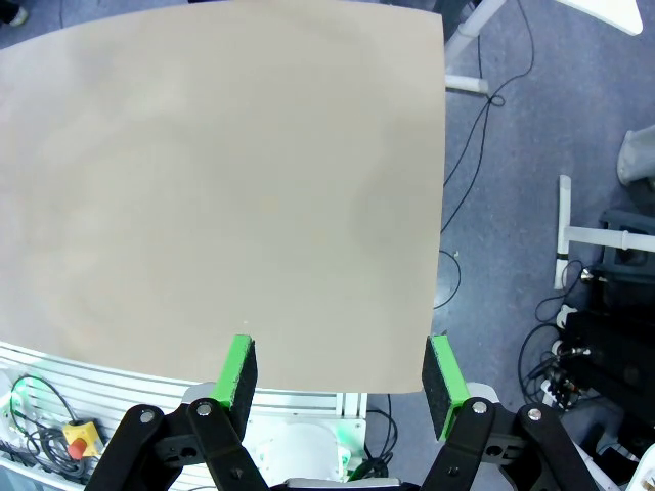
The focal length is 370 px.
Which is further into the scene, point [32, 377] or point [243, 247]?
Answer:
point [32, 377]
From the camera's point of view, is point [358, 423] more than 39 cm away?
Answer:
yep
From where this photo was taken, how far away is point [132, 127]? [centimetres]
Answer:
48.9 cm
Camera-to-point [301, 451] range? [centimetres]
Answer:
60.4 cm
How do point [451, 282] and point [106, 401] compare, which is closer to the camera?
Answer:
point [106, 401]
Point [451, 282] from point [358, 423], distance? [centimetres]
Answer:
91.4 cm
how far between point [106, 401] and point [301, 451]
[centimetres]
Answer:
45.1 cm
